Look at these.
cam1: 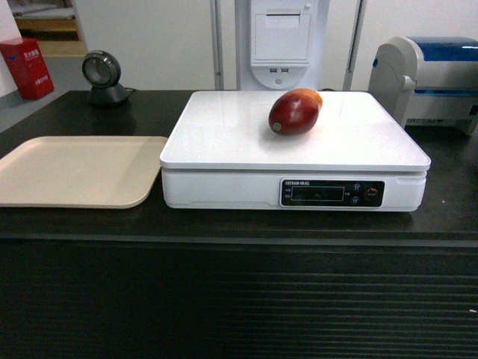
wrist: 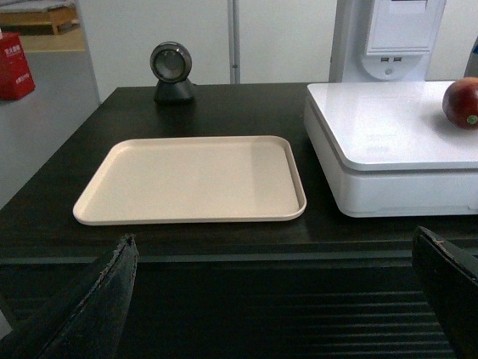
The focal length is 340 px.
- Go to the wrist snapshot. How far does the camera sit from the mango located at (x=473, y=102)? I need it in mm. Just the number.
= 411
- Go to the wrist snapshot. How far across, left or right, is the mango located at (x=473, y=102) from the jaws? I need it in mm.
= 274 right
